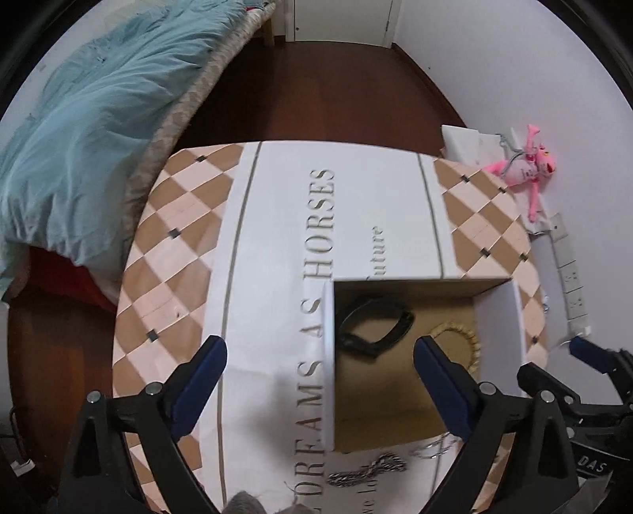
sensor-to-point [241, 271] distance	23.9 cm
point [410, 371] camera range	21.0 cm
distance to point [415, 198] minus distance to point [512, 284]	10.9 cm
